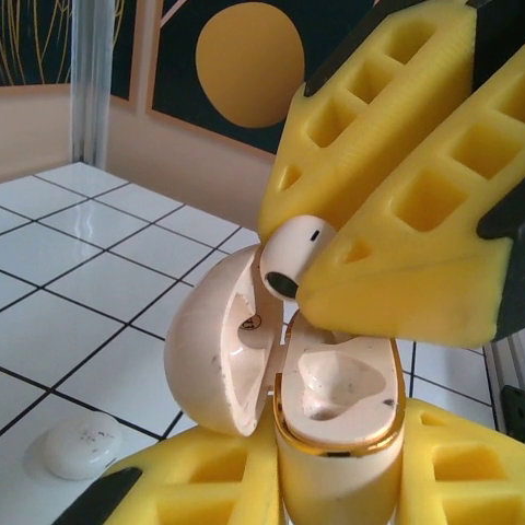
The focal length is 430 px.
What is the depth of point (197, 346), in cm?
6.3
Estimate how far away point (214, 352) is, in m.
0.062
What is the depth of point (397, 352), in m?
0.085
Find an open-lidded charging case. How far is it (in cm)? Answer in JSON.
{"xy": [336, 387], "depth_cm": 7.9}
